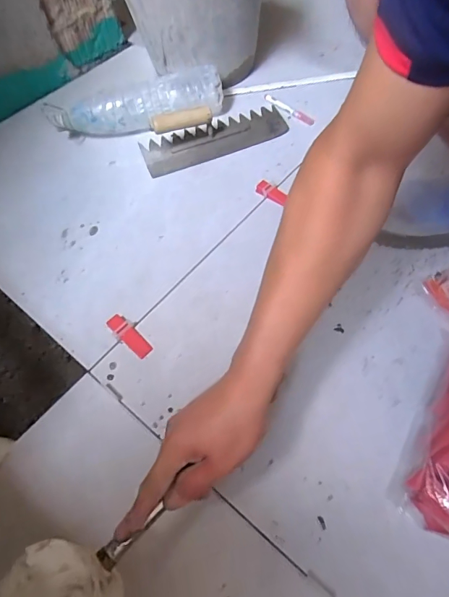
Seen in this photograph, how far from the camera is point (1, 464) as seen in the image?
1.715 ft

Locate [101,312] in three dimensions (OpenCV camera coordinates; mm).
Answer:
(-172, 17, 609)

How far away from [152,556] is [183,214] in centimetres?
47.0

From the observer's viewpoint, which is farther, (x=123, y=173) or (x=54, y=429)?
(x=123, y=173)

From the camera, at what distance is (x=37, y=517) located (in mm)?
482

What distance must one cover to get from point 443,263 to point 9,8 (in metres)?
0.903

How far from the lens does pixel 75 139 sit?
81.6cm

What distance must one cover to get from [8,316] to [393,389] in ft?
1.783

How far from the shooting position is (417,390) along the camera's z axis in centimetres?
51.0

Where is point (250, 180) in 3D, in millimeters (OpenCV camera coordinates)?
(46, -208, 715)

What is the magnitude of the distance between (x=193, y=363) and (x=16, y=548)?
256mm

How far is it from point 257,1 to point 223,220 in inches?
17.05

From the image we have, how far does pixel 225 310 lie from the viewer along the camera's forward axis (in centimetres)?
58.2

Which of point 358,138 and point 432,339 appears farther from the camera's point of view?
point 432,339

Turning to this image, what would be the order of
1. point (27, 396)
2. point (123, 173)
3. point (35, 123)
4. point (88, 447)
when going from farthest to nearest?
point (35, 123), point (123, 173), point (27, 396), point (88, 447)

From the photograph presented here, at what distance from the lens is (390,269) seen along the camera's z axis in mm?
593

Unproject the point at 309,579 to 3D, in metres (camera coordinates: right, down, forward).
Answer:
(0.083, 0.267, 0.428)

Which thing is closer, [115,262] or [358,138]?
[358,138]

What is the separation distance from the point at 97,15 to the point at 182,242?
652 mm

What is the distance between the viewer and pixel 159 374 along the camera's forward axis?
551 mm

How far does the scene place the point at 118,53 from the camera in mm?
987

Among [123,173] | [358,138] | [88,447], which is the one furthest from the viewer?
[123,173]

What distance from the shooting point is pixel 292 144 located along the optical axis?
0.746 metres
